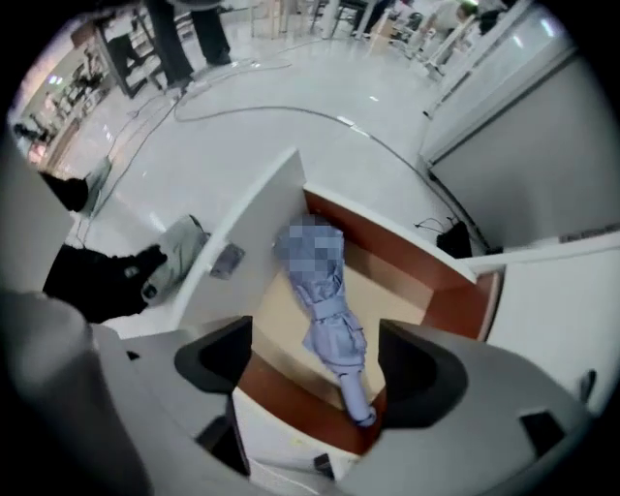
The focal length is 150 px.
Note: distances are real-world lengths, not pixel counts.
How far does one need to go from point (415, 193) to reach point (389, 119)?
36.6cm

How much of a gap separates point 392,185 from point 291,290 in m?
0.413

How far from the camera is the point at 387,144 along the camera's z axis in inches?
16.45

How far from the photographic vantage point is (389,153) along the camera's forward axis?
0.411 metres

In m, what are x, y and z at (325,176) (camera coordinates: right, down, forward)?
(0.036, -0.195, 0.376)

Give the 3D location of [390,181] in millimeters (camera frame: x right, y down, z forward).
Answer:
(241, -203, 394)

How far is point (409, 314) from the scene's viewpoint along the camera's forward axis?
0.274m

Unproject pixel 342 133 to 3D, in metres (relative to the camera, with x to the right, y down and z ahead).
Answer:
(0.101, -0.381, 0.407)

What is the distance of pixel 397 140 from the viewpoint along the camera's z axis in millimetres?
428

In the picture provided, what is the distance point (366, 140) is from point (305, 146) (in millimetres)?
211

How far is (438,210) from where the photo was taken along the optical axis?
40.0 centimetres

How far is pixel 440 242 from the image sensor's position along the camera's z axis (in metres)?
0.378

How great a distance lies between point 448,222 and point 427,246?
388 millimetres

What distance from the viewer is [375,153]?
40.5 cm

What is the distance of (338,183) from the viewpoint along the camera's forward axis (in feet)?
1.232

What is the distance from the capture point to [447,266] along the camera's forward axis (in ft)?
0.572
